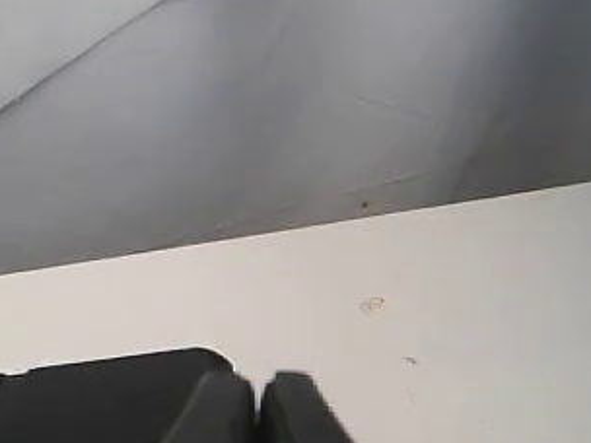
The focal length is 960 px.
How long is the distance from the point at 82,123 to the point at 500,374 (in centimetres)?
53.4

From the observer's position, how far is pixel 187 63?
894mm

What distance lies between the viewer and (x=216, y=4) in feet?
2.861

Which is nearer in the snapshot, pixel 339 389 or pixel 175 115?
pixel 339 389

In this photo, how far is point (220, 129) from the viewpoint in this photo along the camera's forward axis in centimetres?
92.7

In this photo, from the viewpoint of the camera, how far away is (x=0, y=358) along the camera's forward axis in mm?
597

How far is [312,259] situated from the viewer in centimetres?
65.8

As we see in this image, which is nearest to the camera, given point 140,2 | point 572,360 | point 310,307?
point 572,360

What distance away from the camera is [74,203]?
943mm

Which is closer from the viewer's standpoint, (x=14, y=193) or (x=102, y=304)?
(x=102, y=304)

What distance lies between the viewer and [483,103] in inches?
37.07

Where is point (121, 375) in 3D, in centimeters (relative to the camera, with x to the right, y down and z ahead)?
(-8.3, 7.3, 45.1)

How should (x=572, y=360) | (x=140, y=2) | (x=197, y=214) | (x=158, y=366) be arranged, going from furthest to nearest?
(x=197, y=214)
(x=140, y=2)
(x=572, y=360)
(x=158, y=366)

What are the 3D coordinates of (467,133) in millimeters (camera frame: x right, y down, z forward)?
(169, -87, 955)

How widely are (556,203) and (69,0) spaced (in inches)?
18.14

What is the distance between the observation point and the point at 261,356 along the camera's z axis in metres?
0.556

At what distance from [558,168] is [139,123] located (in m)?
0.421

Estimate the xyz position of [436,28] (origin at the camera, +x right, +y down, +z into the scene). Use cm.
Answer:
(13.1, -18.0, 90.4)

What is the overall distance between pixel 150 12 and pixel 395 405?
1.650ft

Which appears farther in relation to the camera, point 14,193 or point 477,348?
point 14,193

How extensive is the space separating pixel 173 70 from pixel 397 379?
1.552 ft

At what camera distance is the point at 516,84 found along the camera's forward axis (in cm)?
93.6

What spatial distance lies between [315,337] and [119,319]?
0.138 metres
